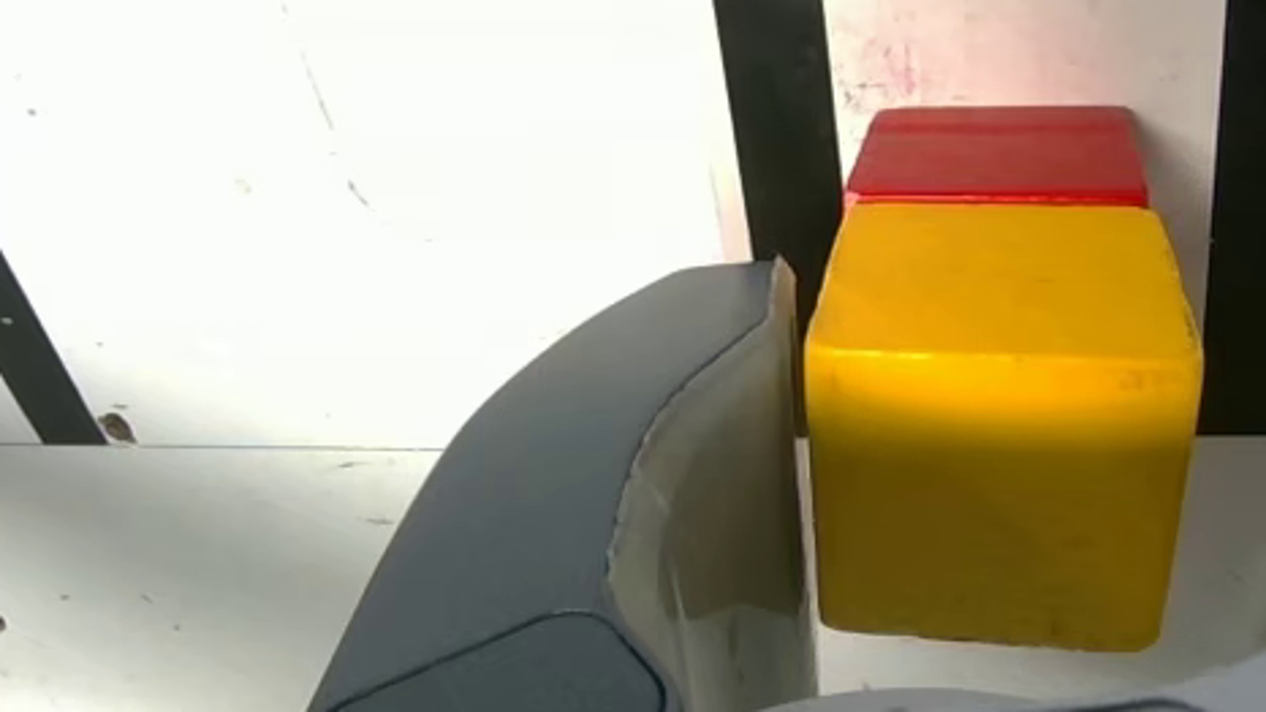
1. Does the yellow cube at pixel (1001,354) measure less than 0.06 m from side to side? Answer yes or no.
yes
